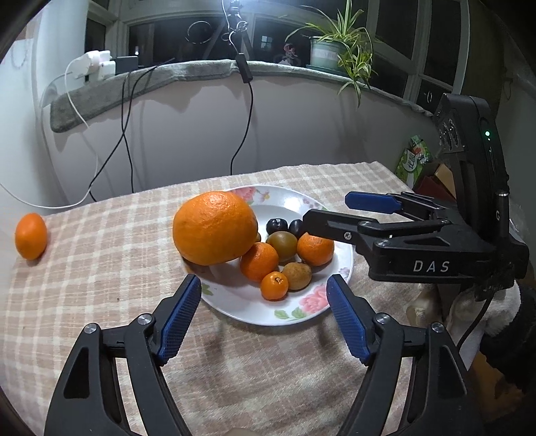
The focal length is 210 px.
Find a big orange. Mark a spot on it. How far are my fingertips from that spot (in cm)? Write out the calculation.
Where the fingertips would meet: pixel (263, 277), depth ≈ 13.1 cm
Big orange: pixel (214, 228), depth ≈ 14.3 cm
Ahead = object depth − fingertip depth = 14.3 − 13.1 = 1.2 cm
Right of the fingertips ≈ -3.5 cm
Down from the fingertips ≈ -3.1 cm
Total distance = √(ahead² + right² + down²) = √(1.2² + (-3.5)² + (-3.1)²) = 4.8 cm
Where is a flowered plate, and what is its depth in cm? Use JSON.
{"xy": [295, 201], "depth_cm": 26.6}
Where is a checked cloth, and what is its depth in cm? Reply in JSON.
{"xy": [101, 252], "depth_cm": 20.2}
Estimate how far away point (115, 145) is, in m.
0.349
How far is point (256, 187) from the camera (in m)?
0.269
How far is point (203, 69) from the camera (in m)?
0.316
